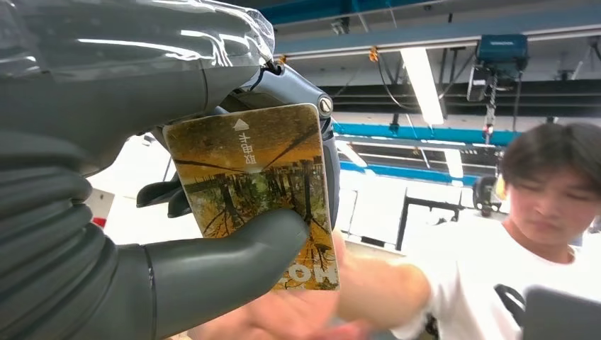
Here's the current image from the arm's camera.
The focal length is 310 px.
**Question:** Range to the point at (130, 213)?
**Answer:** Approximately 45.9 centimetres.

